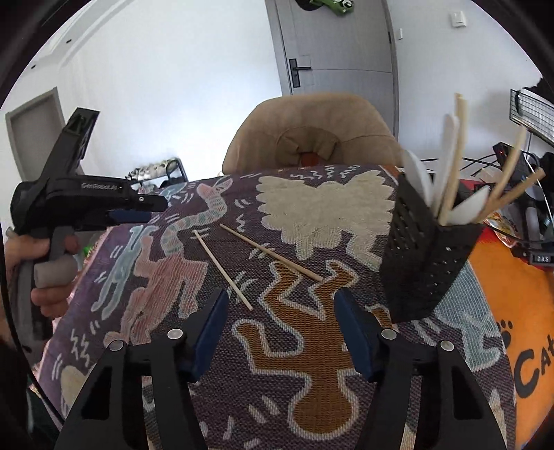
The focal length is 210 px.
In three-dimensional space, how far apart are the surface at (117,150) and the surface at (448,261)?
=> Approx. 102.0 inches
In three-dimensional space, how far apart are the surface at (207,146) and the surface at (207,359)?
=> Approx. 73.3 inches
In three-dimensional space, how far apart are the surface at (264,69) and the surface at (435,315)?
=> Approx. 65.2 inches
